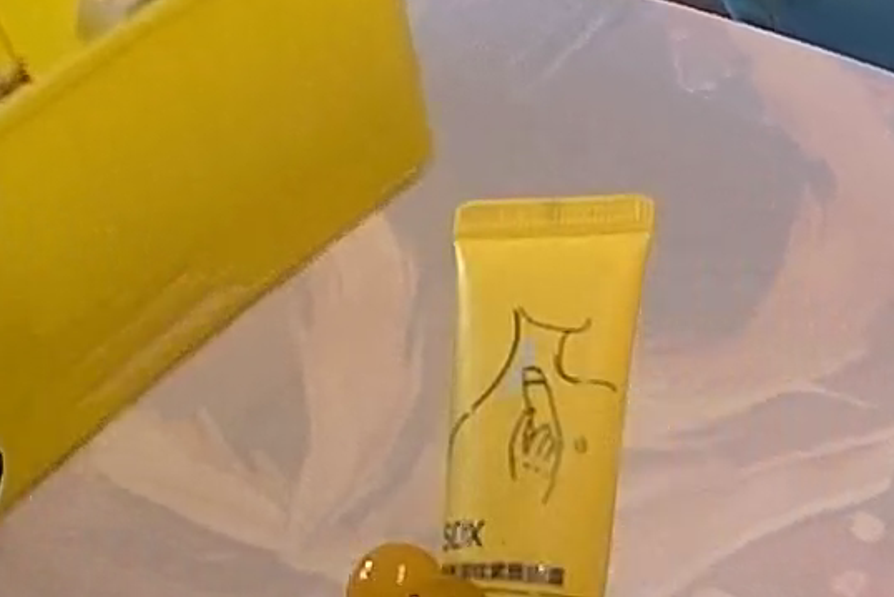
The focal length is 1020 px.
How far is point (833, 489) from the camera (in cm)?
28.2
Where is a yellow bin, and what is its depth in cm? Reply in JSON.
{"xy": [171, 162], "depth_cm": 30.2}
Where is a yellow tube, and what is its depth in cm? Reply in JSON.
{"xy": [550, 275], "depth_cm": 13.5}
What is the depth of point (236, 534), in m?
0.302
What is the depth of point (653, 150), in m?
0.384
